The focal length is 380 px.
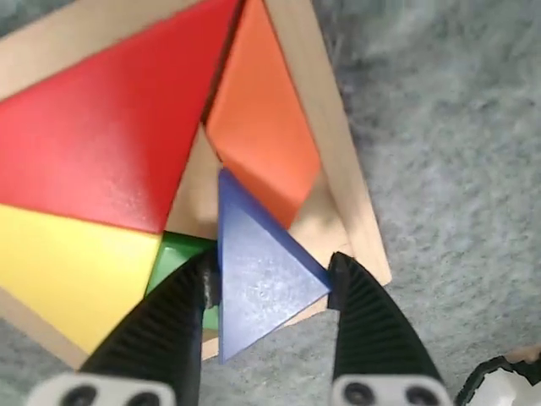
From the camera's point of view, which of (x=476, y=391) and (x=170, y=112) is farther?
(x=476, y=391)

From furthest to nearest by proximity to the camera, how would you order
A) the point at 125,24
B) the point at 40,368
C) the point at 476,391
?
the point at 476,391, the point at 40,368, the point at 125,24

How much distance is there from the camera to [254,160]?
105 millimetres

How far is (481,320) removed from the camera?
18.7cm

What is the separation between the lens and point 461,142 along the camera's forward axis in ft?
0.413

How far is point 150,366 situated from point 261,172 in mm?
55

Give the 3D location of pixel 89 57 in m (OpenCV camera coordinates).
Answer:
(-0.042, -0.032, 0.084)

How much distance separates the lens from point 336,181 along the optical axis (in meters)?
0.114

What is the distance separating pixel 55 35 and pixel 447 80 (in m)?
0.102

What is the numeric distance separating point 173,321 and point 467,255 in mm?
122

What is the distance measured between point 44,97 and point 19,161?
18 millimetres

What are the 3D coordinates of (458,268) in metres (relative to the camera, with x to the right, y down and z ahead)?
(0.075, 0.028, 0.162)

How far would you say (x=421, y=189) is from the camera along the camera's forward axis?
134 millimetres

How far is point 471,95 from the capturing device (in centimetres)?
11.7

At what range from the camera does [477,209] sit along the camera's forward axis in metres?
0.144

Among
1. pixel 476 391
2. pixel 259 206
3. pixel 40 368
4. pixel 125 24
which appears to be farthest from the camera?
pixel 476 391

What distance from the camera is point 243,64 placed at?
0.090 metres

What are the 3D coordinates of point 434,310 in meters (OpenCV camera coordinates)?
(0.071, 0.049, 0.176)

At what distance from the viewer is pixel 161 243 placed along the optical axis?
11.3 cm

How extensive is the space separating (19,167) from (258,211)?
0.060m

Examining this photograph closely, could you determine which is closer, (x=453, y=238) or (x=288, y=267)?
(x=288, y=267)

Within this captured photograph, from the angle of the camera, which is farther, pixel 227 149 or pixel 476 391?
pixel 476 391
